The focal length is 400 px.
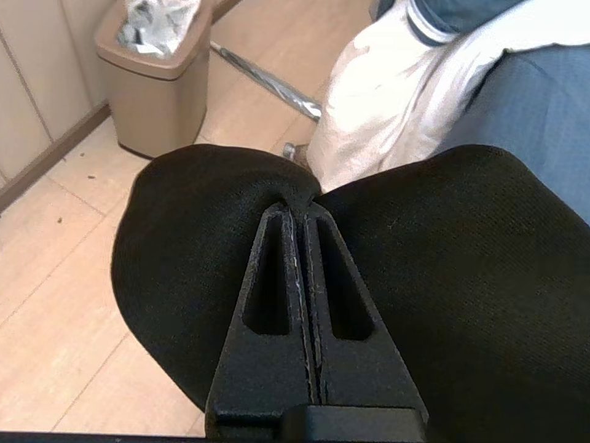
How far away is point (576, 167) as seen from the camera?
13.93 inches

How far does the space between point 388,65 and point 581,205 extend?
0.360 m

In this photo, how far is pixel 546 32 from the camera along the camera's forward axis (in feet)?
1.560

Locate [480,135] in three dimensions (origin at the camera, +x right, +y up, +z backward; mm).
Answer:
(179, 84, -408)

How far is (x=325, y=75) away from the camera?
125.1 centimetres

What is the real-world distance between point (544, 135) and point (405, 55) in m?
0.277

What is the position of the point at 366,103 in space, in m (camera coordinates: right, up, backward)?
(0.113, 0.193, -0.665)

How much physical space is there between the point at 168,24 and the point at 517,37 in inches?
22.92

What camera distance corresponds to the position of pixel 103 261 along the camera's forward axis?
82.7cm

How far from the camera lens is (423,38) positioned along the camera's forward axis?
57.9 centimetres

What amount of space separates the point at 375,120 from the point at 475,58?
7.37 inches

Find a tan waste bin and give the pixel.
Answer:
(152, 73)

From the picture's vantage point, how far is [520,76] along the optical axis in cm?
44.9

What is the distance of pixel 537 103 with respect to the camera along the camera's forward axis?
40.9cm

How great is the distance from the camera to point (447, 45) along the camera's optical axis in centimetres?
57.4
